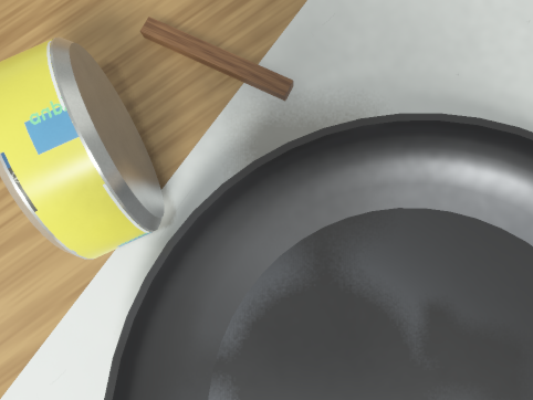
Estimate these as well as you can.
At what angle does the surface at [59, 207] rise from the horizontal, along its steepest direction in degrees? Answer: 45
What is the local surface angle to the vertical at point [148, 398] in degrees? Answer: 57
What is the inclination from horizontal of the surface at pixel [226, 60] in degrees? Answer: 0
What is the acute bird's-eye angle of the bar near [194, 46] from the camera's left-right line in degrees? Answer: 27
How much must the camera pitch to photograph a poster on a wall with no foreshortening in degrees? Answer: 78
